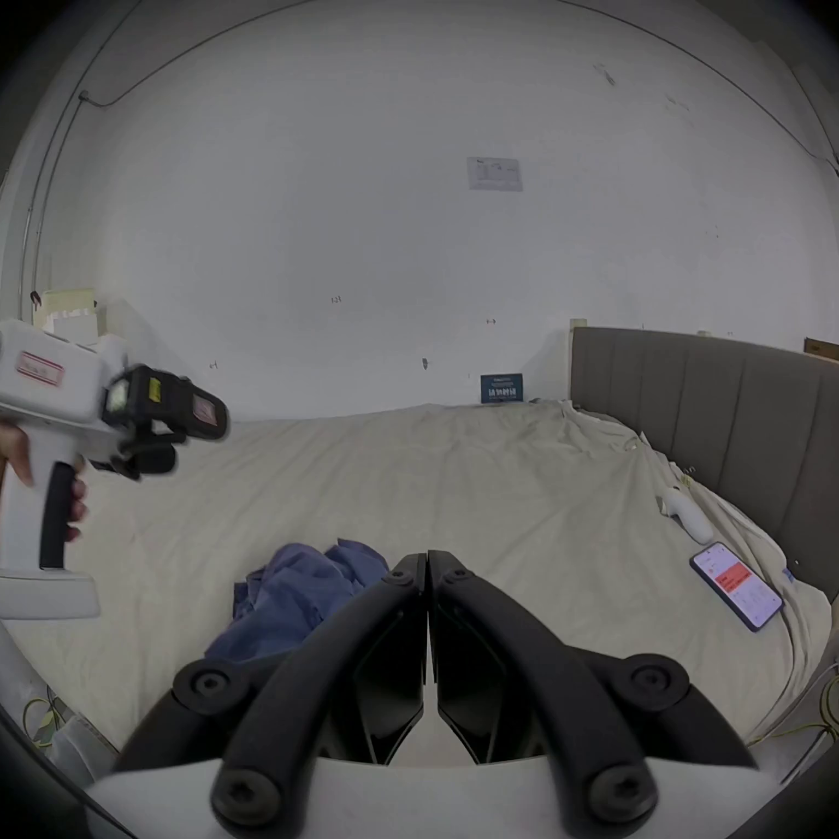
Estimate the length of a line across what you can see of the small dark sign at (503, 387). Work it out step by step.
Real span ≈ 17.4 cm
Opposite edges: (481, 389), (522, 387)
Span in pixels = √((522 - 481)² + (389 - 387)²) = 41 px
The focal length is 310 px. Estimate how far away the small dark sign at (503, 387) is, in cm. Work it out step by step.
Depth = focal length × real span / span in pixels = 310 × 17.4 / 41 = 131.6 cm
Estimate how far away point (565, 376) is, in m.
1.24
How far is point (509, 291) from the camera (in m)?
1.14
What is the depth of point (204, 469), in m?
0.71
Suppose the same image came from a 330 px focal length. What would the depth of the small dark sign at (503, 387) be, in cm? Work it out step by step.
Depth = focal length × real span / span in pixels = 330 × 17.4 / 41 = 140.0 cm
